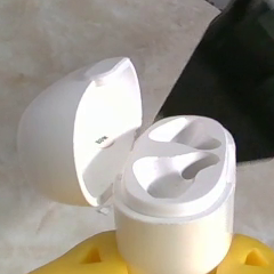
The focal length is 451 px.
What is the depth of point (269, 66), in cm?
16.9
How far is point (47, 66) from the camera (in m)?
0.45
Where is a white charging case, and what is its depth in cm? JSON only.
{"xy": [174, 217], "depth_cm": 7.1}
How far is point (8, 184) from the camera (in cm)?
33.2
